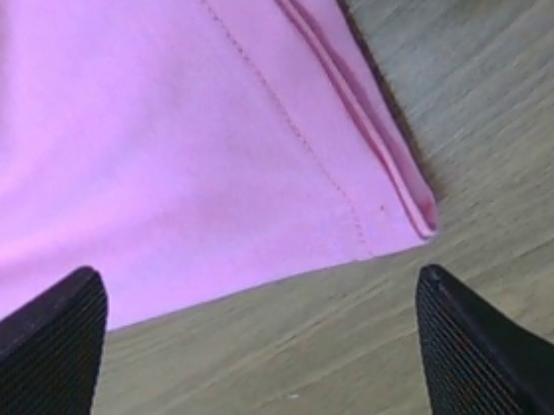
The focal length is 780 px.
The estimated depth of the point at (x=541, y=346) from the camera is 10 cm.
The point at (x=108, y=352) has a depth from the camera of 29 cm.
The distance from the camera to the point at (x=134, y=304) comes out to 27 cm.
The point at (x=473, y=253) sits 23 cm from the camera.
From where the picture was taken, the point at (x=523, y=364) is about 9 cm away.
The distance between the lens and the point at (x=189, y=304) is 26 cm.
The distance from the camera to the point at (x=245, y=388) is 28 cm.
